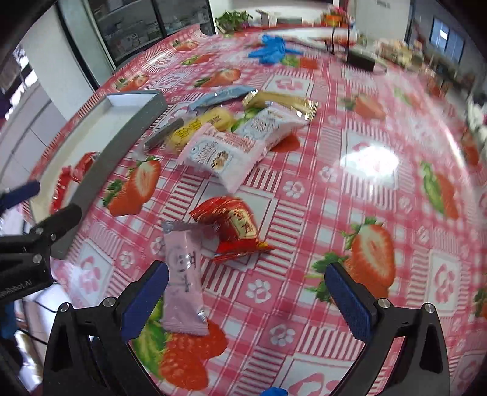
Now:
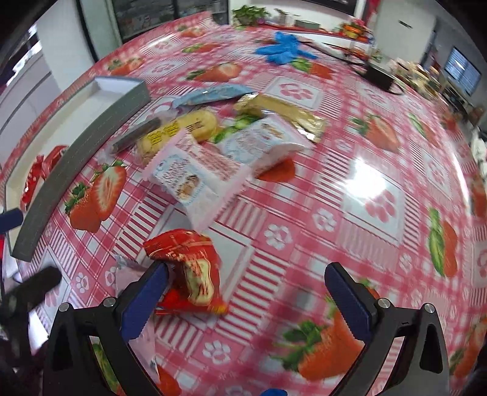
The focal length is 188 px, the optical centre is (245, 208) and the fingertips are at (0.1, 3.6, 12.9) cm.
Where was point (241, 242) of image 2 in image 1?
[267, 196]
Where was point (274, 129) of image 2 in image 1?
[277, 114]
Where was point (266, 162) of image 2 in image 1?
[275, 137]
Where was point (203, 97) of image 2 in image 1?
[215, 99]
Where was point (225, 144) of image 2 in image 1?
[242, 130]
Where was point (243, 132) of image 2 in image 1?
[254, 119]
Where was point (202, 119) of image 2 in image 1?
[219, 114]
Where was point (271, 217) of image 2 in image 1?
[286, 176]
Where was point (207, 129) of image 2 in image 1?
[225, 121]
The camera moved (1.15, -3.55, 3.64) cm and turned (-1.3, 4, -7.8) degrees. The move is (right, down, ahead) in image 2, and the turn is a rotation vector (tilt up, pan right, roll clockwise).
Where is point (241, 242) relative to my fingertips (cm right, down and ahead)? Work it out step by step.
Same point in image 1: (267, 196)
Lens distortion: small
Corrected for the turn = (267, 196) rotated by (1.3, -4, 7.8) degrees = (256, 194)
Disparity in y = 194 - 242 = -48 px
Pixels from centre = 194 - 208 = -14 px
Depth = (focal length · move down - pixels from centre · move ahead) / disparity = (188 · (-3.55) - (-14) · 3.64) / (-48) = (-667.4 - (-50.96)) / (-48) = -616.44 / (-48) = 12.8 cm
Right of the camera = (x - centre x) · depth / focal length = (241 - 245) · 12.8 / 188 = -0.3 cm
Down from the camera = (y - centre y) · depth / focal length = (242 - 208) · 12.8 / 188 = 2.3 cm
Offset = (right, down, depth) - fingertips = (-0.3, 2.3, 12.8) - (0.1, 3.6, 12.9) = (-0.4, -1.3, -0.1) cm
Between the fingers? maybe
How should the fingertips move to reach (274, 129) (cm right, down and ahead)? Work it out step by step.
Same point in image 1: (277, 114)
Lens distortion: too large to triangulate
Estimated depth ≈ 14.6 cm
Right of the camera ≈ 2.4 cm
Down from the camera ≈ -6.5 cm
Offset = (right, down, depth) - fingertips = (2.4, -6.5, 14.6) - (0.1, 3.6, 12.9) = (2.3, -10.1, 1.7) cm
Between the fingers? no
